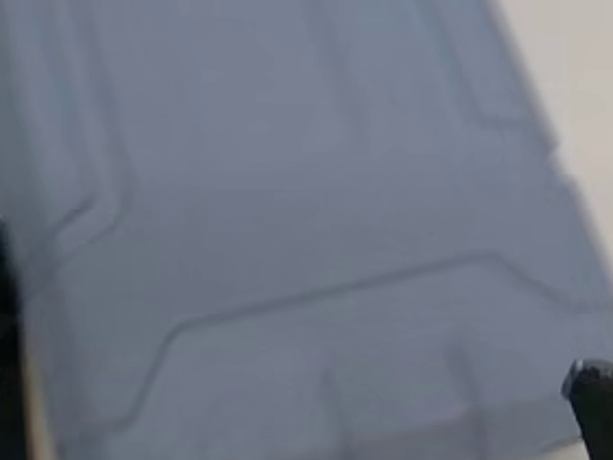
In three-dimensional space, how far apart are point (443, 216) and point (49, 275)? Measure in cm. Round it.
That's roughly 8 cm.
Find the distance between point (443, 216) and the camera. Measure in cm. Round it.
That's 18 cm.
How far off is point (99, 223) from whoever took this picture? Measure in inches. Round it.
7 in.
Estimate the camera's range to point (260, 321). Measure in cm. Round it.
I'd say 17 cm.
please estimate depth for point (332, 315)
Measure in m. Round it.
The depth is 0.17 m.
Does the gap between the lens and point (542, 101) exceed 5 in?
yes
